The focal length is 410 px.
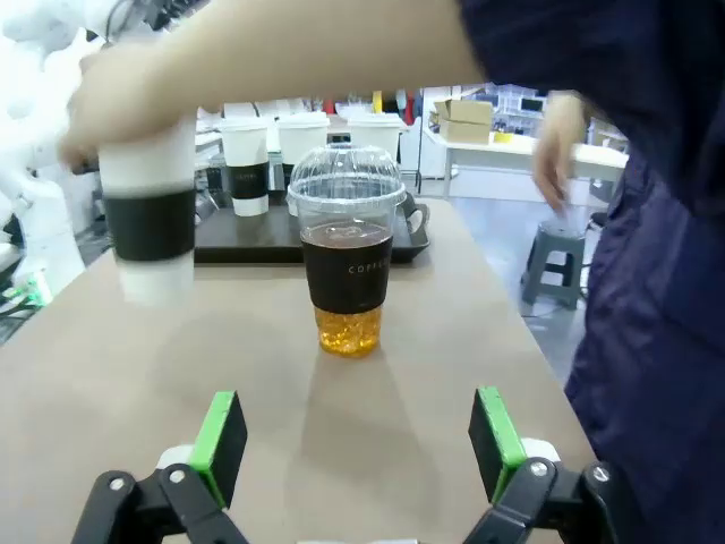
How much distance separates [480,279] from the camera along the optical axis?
49.7 cm

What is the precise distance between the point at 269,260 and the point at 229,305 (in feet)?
0.36

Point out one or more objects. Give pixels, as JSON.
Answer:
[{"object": "clear dome-lidded cup", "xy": [346, 255]}]

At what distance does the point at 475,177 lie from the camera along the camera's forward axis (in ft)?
14.71

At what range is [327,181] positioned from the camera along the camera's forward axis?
0.28 m

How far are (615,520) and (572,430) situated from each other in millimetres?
234

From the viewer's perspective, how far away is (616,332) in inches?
11.19

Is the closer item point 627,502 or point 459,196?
point 627,502

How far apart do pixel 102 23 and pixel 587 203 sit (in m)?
4.87

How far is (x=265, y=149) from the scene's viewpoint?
2.146 feet

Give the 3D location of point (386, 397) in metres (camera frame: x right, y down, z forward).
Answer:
(0.018, 0.089, 0.313)

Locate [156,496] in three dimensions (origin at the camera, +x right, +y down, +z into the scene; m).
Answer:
(-0.051, 0.053, 0.083)

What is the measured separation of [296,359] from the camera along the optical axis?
35.7cm

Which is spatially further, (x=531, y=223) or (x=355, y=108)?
(x=531, y=223)

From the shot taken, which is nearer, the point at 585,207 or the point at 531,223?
the point at 531,223

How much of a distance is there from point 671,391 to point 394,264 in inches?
14.62

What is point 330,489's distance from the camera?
0.24 metres

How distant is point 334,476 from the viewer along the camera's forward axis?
0.805 ft
